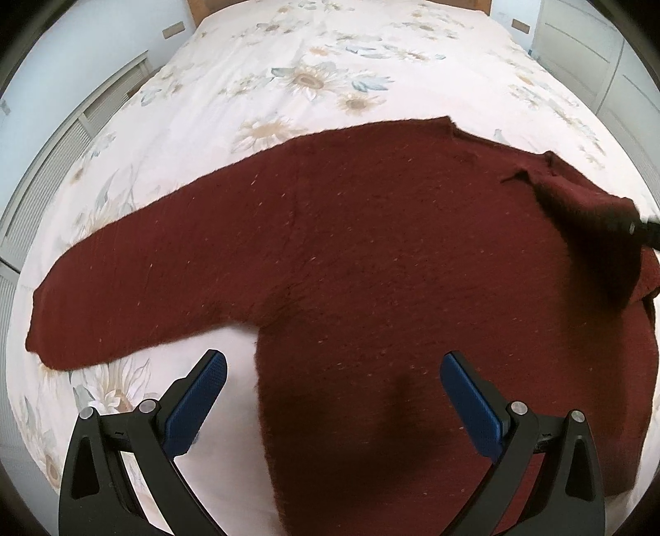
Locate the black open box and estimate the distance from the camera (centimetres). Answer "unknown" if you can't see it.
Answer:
unknown
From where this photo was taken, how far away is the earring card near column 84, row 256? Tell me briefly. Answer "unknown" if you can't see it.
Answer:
unknown
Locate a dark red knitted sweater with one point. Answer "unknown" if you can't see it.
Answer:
column 371, row 256
